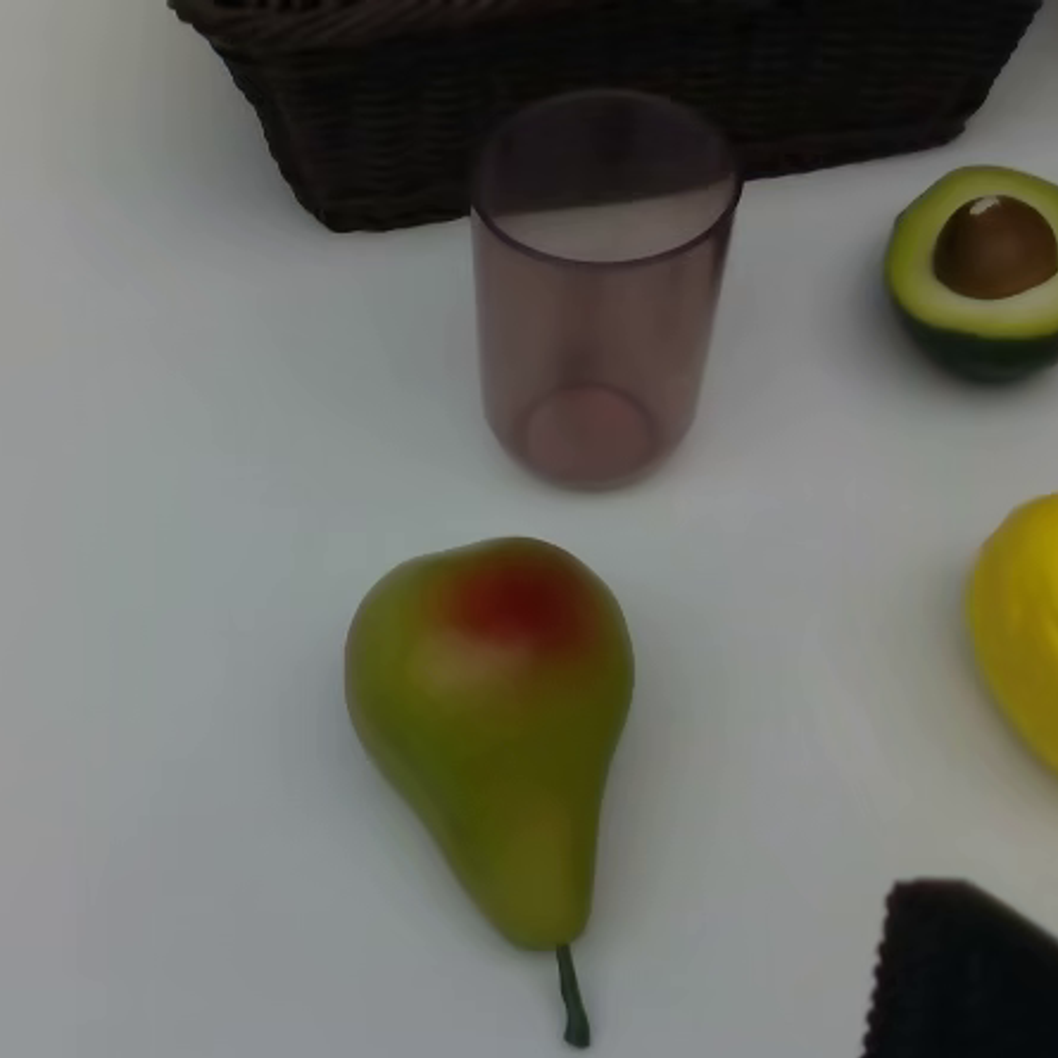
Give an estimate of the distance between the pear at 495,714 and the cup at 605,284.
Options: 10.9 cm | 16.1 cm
10.9 cm
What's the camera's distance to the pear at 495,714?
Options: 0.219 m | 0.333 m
0.333 m
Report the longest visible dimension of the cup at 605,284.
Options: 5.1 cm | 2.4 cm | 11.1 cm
11.1 cm
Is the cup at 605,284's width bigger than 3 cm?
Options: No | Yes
Yes
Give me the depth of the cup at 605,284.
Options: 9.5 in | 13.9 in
13.9 in
